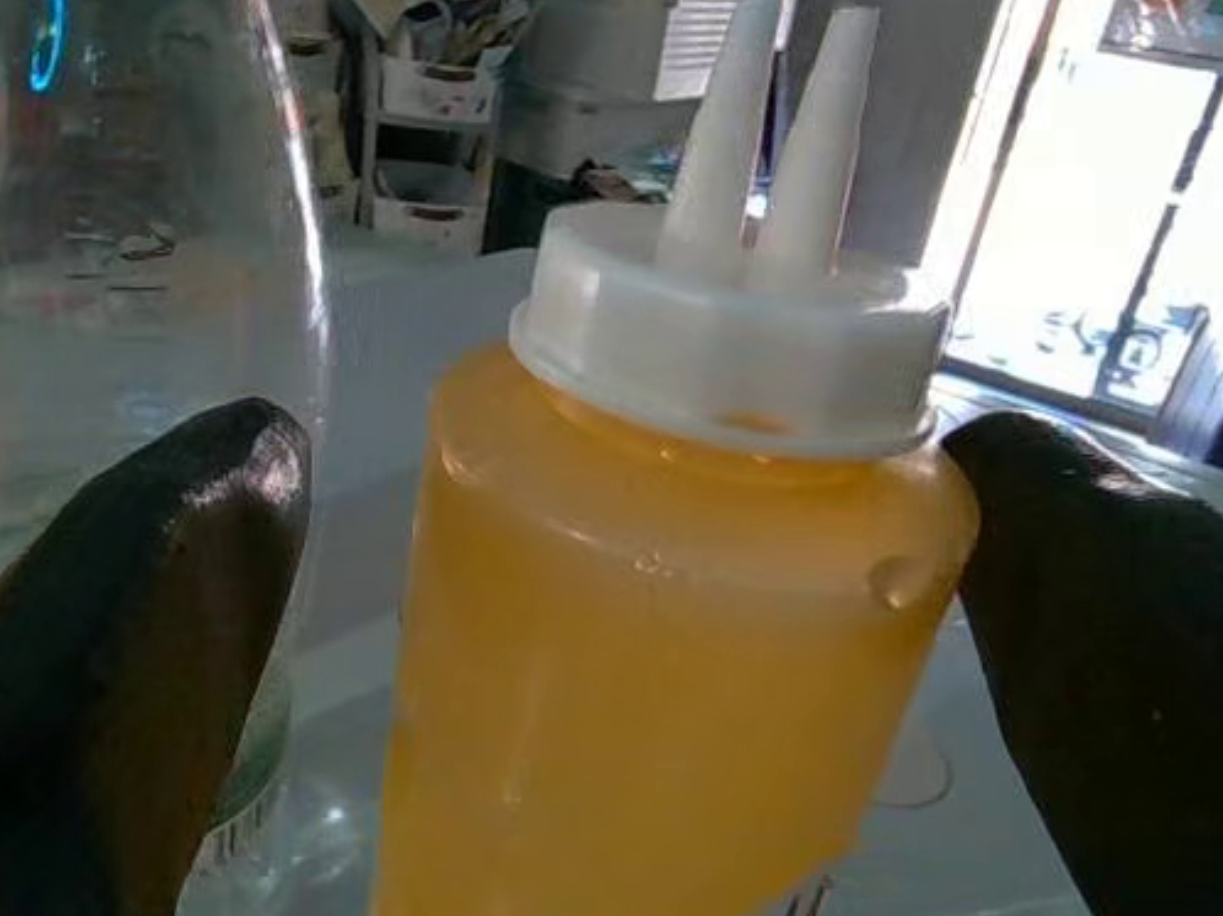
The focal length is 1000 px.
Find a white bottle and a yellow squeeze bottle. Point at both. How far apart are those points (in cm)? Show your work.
White bottle: at (25, 170), depth ≈ 12.2 cm
Yellow squeeze bottle: at (696, 529), depth ≈ 7.6 cm
Offset across the image ≈ 8.3 cm
Depth offset = 12.2 − 7.6 = 4.6 cm
Straight-line distance = √(offset across the image² + depth offset²) = √(8.3² + 4.6²) = 9.5 cm
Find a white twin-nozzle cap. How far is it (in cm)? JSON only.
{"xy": [782, 345], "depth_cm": 7.3}
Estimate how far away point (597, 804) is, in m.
0.088
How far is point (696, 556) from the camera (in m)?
0.074
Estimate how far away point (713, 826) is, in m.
0.088
